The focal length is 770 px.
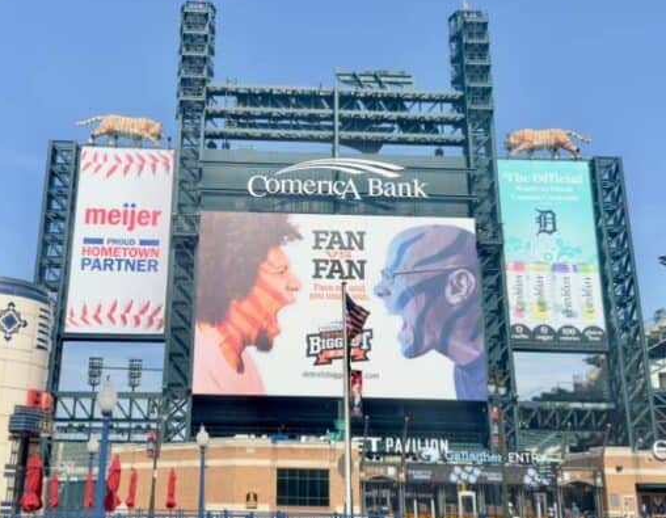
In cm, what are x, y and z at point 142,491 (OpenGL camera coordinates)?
(-1523, -1851, -6060)

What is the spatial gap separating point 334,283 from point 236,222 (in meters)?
10.8

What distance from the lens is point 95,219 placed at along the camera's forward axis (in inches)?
2829

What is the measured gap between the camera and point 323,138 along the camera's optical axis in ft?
262

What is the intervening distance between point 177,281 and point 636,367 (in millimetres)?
44506

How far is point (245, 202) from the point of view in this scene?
257 feet

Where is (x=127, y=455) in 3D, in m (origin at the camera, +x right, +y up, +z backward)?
(-16.75, -16.04, -62.09)

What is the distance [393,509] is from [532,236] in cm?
2982

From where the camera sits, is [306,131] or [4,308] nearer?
[4,308]

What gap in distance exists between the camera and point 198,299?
68449mm

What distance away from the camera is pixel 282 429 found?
72.3 metres

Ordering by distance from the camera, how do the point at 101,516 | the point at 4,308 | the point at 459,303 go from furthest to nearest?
the point at 459,303 → the point at 4,308 → the point at 101,516

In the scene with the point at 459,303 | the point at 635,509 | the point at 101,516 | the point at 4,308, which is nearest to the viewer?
the point at 101,516

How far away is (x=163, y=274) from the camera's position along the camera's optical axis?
234 ft

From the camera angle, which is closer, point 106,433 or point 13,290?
point 106,433

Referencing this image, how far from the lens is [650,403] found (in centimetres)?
7139

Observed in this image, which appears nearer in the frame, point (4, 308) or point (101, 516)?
point (101, 516)

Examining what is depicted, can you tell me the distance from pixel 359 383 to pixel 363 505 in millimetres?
29108

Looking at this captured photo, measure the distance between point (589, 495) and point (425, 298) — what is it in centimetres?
2168

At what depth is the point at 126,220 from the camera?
72376 mm

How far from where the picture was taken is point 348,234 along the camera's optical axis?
71.9 meters

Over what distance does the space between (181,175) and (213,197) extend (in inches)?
161

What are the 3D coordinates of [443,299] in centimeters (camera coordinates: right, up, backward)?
(1017, -374, -7079)
